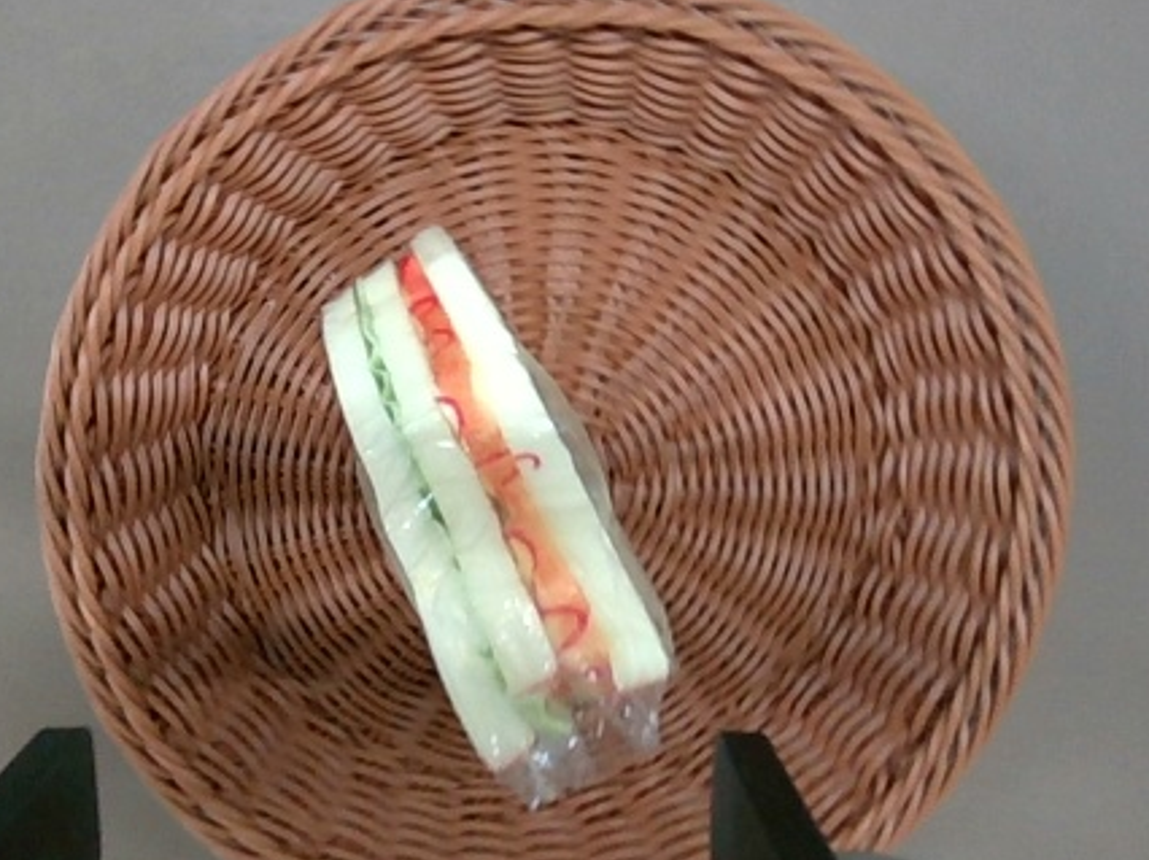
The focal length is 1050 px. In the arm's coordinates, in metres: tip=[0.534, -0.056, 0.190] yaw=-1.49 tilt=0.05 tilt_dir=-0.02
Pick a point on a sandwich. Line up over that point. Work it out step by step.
Sandwich: pixel (486, 527)
Where the gripper would land: (433, 604)
Gap right in the picture ≈ 0.012 m
Gap up in the picture ≈ 0.016 m
Picture right, in the arm's axes = (cos(yaw), sin(yaw)) = (cos(-1.49), sin(-1.49)) = (0.081, -0.997)
Picture up, in the arm's axes = (-sin(yaw), cos(yaw)) = (0.997, 0.081)
Move = gap right · picture right + gap up · picture up = 0.012 · (0.081, -0.997) + 0.016 · (0.997, 0.081) = (0.017, -0.011) m
Goal = tip + move = (0.534, -0.056) + (0.017, -0.011) = (0.551, -0.067) m
Distance to move = √(0.017² + (-0.011)²) = 0.02025 m
Lined up before moving (within 0.02 m)? 0.02025 ≥ 0.02, so no
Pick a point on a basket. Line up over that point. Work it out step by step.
Basket: pixel (780, 427)
Where the gripper would land: (433, 604)
Gap right in the picture ≈ 0.106 m
Gap up in the picture ≈ 0.026 m
Picture right, in the arm's axes = (cos(yaw), sin(yaw)) = (cos(-1.49), sin(-1.49)) = (0.081, -0.997)
Picture up, in the arm's axes = (-sin(yaw), cos(yaw)) = (0.997, 0.081)
Move = gap right · picture right + gap up · picture up = 0.106 · (0.081, -0.997) + 0.026 · (0.997, 0.081) = (0.035, -0.104) m
Goal = tip + move = (0.534, -0.056) + (0.035, -0.104) = (0.569, -0.160) m
Distance to move = √(0.035² + (-0.104)²) = 0.110 m
Lined up before moving (within 0.02 m)? 0.110 ≥ 0.02, so no
